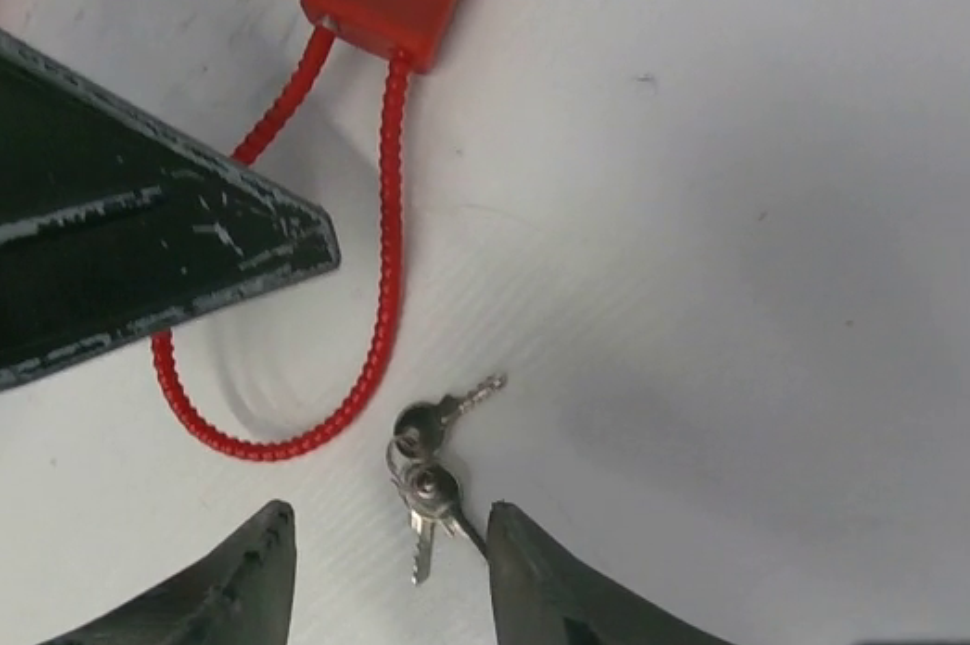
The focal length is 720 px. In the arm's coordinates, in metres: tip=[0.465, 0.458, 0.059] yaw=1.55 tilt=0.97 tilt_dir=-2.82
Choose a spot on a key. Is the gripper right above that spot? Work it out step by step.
Key: at (423, 425)
Going straight down, the gripper lands at: (449, 502)
Offset right in the image ≈ -0.006 m
Offset up in the image ≈ 0.019 m
Image right, in the arm's axes = (cos(yaw), sin(yaw)) = (cos(1.55), sin(1.55)) = (0.021, 1.000)
Image up, in the arm's axes = (-sin(yaw), cos(yaw)) = (-1.000, 0.021)
Move = offset right · image right + offset up · image up = -0.006 · (0.021, 1.000) + 0.019 · (-1.000, 0.021) = (-0.019, -0.006) m
New position = tip + move = (0.465, 0.458) + (-0.019, -0.006) = (0.446, 0.452) m
Length of the move = √((-0.019)² + (-0.006)²) = 0.01992 m
Lined up (within 0.02 m)? 0.01992 < 0.02, so yes
